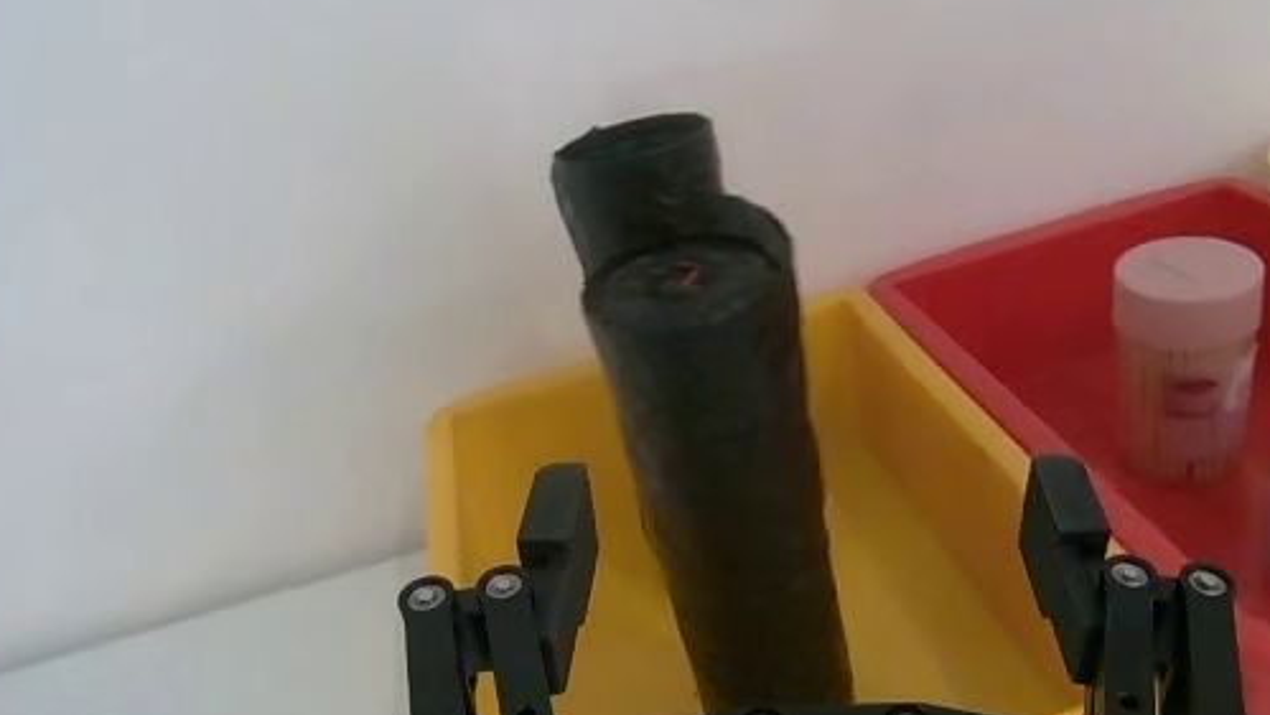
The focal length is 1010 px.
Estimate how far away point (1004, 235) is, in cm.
45.6
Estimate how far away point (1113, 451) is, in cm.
42.4
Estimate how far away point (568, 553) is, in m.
0.163
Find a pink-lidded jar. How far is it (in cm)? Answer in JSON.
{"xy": [1189, 293], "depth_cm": 34.8}
